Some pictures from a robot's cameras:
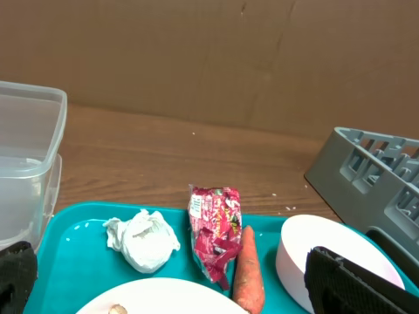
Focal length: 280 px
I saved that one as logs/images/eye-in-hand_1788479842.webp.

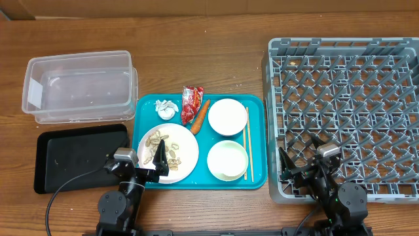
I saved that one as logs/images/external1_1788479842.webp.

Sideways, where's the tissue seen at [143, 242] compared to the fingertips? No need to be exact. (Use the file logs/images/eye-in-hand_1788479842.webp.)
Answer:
left by 3 cm
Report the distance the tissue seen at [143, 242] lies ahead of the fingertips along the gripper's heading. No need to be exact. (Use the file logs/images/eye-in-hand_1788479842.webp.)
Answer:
14 cm
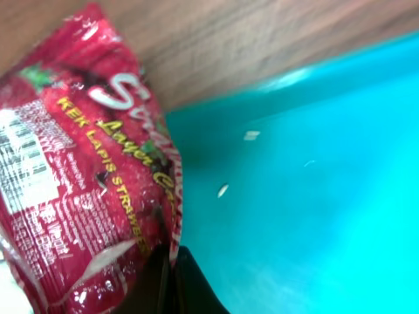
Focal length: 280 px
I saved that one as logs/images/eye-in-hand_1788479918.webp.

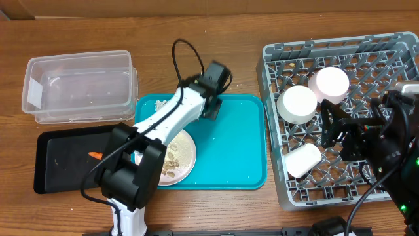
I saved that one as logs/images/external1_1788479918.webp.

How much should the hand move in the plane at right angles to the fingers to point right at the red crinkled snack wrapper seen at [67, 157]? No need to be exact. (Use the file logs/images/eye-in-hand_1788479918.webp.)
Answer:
left by 4 cm; up by 3 cm
